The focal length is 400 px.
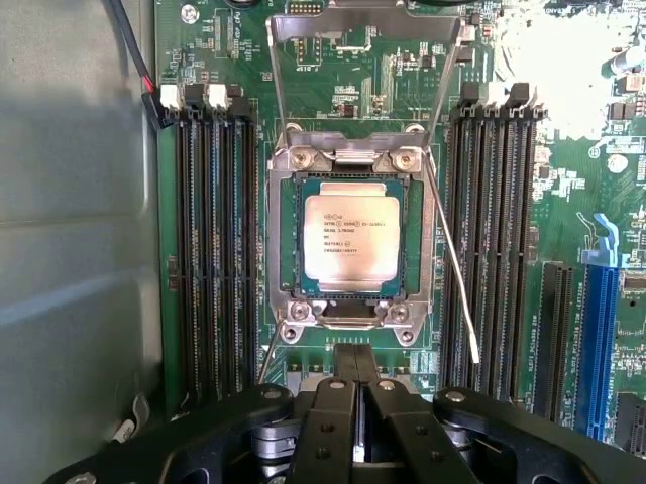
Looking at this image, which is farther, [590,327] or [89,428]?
[590,327]

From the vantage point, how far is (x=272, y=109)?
0.18 metres

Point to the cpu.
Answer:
[350, 239]

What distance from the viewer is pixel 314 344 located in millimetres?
192

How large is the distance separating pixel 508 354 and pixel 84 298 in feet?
0.60

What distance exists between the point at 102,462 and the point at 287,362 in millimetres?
121

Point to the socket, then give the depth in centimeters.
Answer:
[350, 313], 18.8 centimeters

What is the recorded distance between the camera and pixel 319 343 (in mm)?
191

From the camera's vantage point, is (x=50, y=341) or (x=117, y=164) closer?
(x=50, y=341)

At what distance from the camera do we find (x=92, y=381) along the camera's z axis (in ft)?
0.47

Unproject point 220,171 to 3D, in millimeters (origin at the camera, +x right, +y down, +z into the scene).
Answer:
(-47, -35, 183)

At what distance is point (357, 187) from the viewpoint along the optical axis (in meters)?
0.18

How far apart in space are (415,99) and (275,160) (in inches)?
2.74

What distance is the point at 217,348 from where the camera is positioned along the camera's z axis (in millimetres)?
192

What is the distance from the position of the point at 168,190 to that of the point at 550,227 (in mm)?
180

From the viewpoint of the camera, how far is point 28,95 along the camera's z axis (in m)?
0.11

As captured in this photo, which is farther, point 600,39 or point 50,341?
point 600,39

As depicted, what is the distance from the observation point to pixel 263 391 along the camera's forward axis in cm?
10.6

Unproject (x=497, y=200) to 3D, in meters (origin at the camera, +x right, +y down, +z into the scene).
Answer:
(0.080, -0.021, 0.181)
